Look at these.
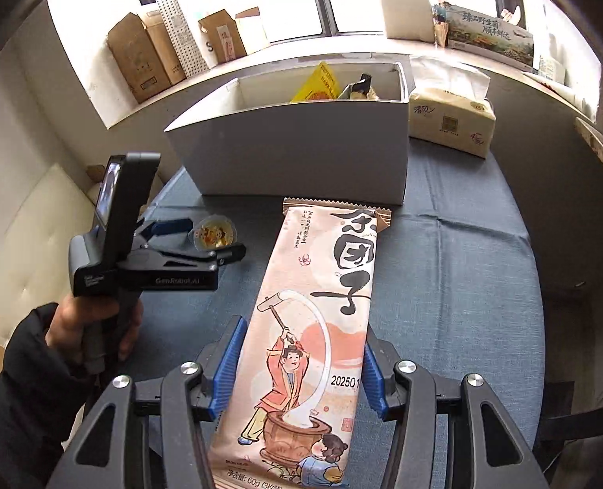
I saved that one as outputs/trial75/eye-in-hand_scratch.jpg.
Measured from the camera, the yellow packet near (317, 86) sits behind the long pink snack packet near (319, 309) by 13.4 centimeters.
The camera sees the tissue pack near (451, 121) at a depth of 26.9 centimeters.
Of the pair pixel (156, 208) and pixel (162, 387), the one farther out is pixel (156, 208).
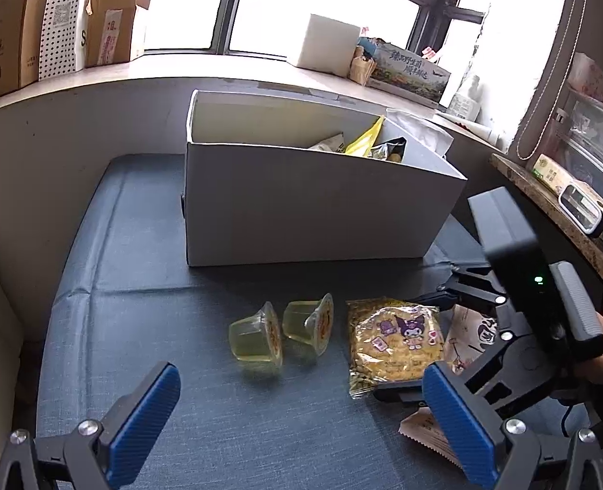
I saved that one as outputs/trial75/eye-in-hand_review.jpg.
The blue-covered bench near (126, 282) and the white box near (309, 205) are 17.6 centimeters apart.
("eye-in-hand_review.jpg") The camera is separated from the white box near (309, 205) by 25.5 centimeters.
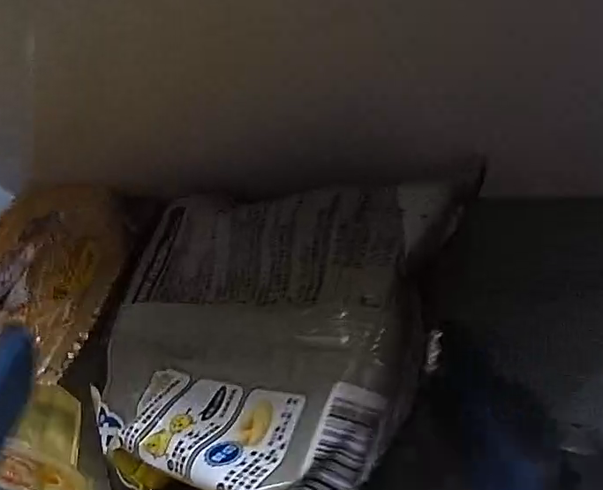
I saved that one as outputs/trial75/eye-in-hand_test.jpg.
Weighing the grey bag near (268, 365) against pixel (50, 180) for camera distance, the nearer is the grey bag near (268, 365).
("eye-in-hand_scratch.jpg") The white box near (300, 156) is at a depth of 24.1 centimeters.
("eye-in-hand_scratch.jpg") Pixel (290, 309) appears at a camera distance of 10.4 centimeters.
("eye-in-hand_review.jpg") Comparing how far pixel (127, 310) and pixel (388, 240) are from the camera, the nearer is pixel (127, 310).
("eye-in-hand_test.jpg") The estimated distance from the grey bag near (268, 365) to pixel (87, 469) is 7.9 centimeters.
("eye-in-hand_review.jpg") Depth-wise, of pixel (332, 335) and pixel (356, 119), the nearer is pixel (332, 335).
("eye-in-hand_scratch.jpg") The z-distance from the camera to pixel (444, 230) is 22.0 centimeters.
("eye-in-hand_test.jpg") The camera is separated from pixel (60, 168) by 18.4 centimeters.
